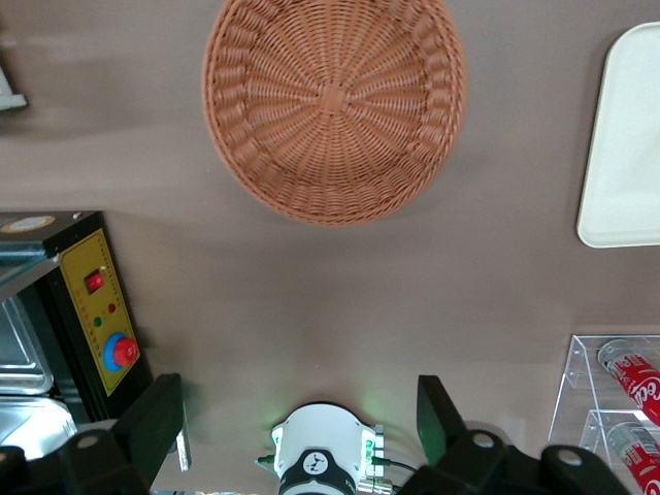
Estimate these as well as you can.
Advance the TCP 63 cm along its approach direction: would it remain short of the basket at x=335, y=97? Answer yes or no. no
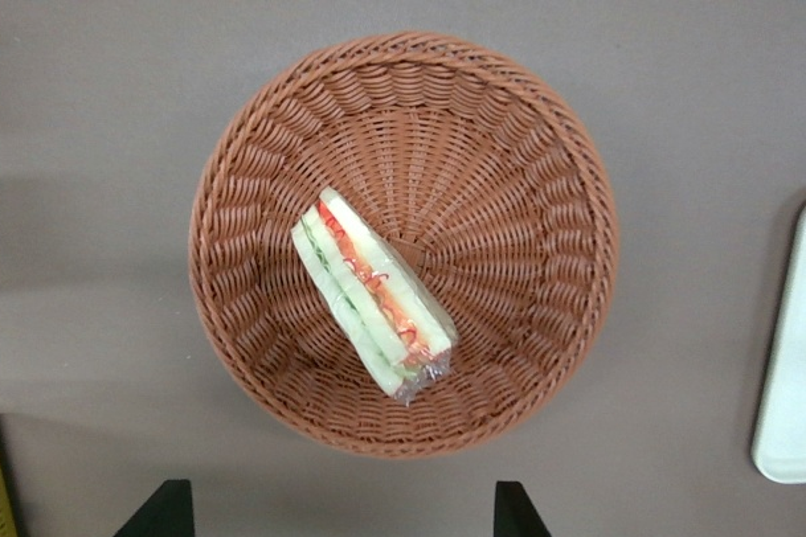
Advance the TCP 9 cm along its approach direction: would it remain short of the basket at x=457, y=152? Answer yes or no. yes
